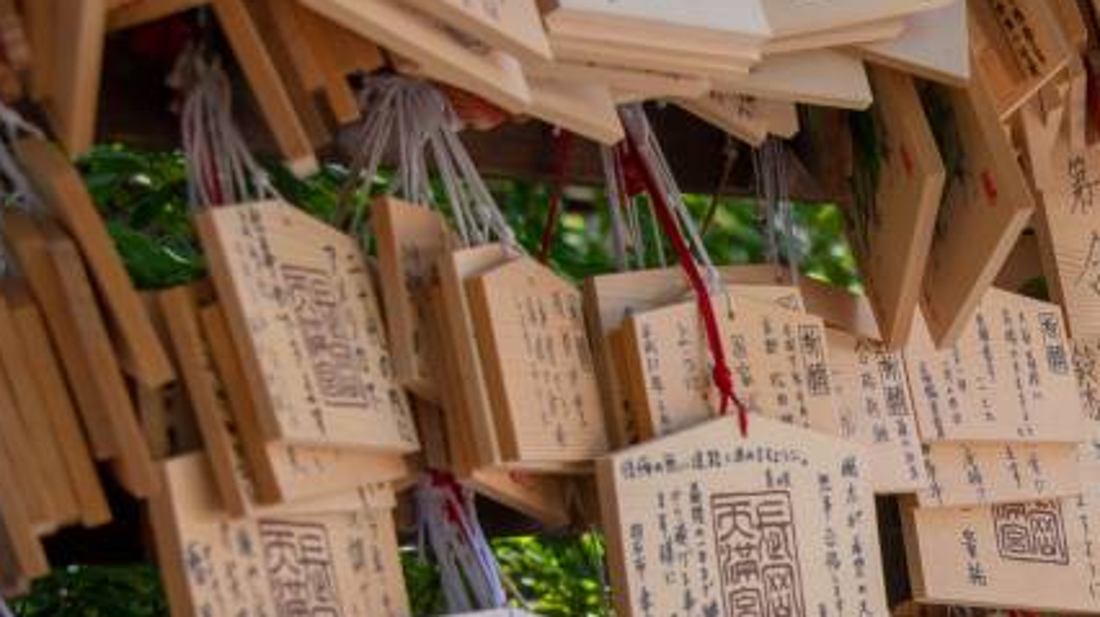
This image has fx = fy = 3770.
Is the point at [1005, 561] further back in the scene than the point at [3, 68]? Write 1 for yes and 0 for no. -> 1
Depth reading at the red cord at [693, 280]? No need to be exact. Spell it out. -> One hundred twenty-nine centimetres.
The red cord at [693, 280] and the point at [1005, 561]: distance? No need to be exact. Spell it out. -> Eighteen centimetres.
Measure how far the point at [3, 68] and the point at [442, 481] are from each other. No need to be exact. Spell it out. -> Twenty centimetres.
i need the depth for the point at [442, 481]
No need to be exact. Spell it out. -> One hundred twenty-three centimetres.
Depth estimate for the point at [967, 236], please. No need to be exact. Spell it out. -> One hundred thirty-four centimetres.
